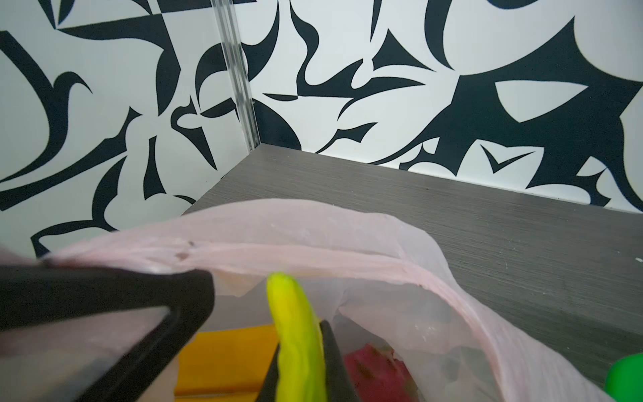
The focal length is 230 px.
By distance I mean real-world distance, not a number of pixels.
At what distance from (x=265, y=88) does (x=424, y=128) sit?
39.4 centimetres

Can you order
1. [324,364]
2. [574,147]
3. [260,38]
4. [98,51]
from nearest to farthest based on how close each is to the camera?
[324,364] → [98,51] → [574,147] → [260,38]

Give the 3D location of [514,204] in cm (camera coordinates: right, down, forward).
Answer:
(37.8, 0.3, 40.9)

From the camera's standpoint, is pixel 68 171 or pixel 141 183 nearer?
pixel 68 171

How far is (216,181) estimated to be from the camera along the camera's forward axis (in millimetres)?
605

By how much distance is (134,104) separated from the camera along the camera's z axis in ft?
1.303

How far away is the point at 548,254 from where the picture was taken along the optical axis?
0.333m

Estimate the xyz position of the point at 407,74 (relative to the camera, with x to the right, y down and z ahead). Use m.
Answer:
(0.194, -0.234, 0.437)

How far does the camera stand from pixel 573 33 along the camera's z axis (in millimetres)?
326

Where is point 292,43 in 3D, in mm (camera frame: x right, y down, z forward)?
(-32, -327, 492)

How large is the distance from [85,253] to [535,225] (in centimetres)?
53.8

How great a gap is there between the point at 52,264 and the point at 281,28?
1.856 feet

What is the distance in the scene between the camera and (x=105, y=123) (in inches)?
14.50

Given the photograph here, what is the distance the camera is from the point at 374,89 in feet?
1.566

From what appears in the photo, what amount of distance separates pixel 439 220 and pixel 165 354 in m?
0.425

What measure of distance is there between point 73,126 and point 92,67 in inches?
3.43

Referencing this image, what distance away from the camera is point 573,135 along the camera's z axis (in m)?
0.384

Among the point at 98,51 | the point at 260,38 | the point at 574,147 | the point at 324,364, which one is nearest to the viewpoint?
the point at 324,364

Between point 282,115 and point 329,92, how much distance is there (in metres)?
0.149

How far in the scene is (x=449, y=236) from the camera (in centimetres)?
36.8

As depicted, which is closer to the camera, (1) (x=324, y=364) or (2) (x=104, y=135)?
(1) (x=324, y=364)

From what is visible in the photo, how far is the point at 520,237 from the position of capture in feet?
1.174

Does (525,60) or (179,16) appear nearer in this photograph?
(525,60)
